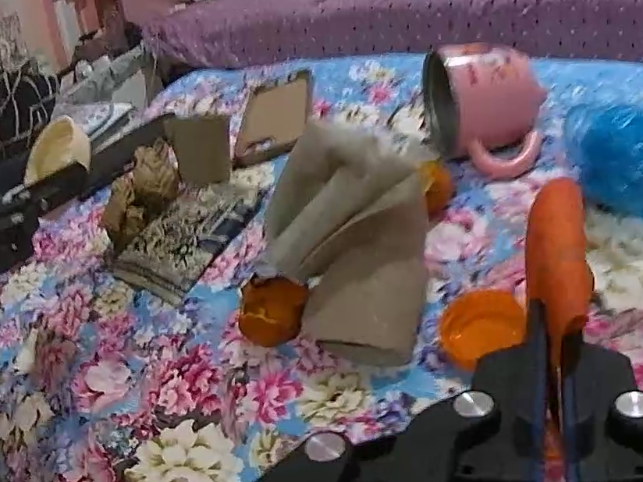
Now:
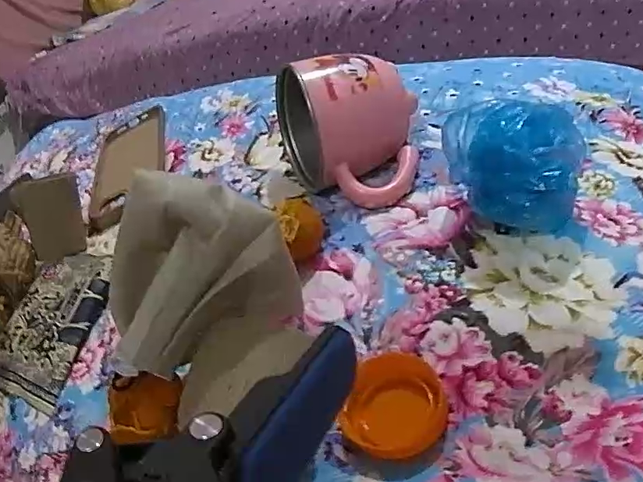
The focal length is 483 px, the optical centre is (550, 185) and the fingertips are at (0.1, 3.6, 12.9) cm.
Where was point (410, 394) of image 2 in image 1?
[501, 325]
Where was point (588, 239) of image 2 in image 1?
out of view
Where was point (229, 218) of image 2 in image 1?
[380, 165]
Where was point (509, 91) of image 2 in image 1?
[629, 95]
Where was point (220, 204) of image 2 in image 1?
[375, 153]
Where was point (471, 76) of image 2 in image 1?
[597, 78]
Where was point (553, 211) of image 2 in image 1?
out of view
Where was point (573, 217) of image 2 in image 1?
out of view
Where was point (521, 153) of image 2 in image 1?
[625, 146]
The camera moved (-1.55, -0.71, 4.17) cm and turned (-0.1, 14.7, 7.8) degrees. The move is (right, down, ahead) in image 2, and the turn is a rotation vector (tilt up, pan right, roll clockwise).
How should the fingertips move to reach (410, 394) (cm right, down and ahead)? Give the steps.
Same point in image 1: (501, 325)
Lens distortion: too large to triangulate
Depth ≈ 15.8 cm
Right of the camera ≈ -5.0 cm
Down from the camera ≈ 7.6 cm
From the fingertips = (right, down, depth) - fingertips = (-5.0, 7.6, 15.8) - (0.1, 3.6, 12.9) = (-5.1, 4.0, 2.9) cm
Between the fingers? no
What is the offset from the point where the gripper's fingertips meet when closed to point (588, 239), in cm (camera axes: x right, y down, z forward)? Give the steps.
Same point in image 1: out of view, so can't triangulate
Depth ≈ 21.5 cm
Right of the camera = (x - centre x) × depth / focal length = (588 - 550) × 21.5 / 483 = 1.7 cm
Down from the camera = (y - centre y) × depth / focal length = (239 - 185) × 21.5 / 483 = 2.4 cm
From the fingertips = (right, down, depth) - fingertips = (1.7, 2.4, 21.5) - (0.1, 3.6, 12.9) = (1.6, -1.2, 8.6) cm
Between the fingers? no
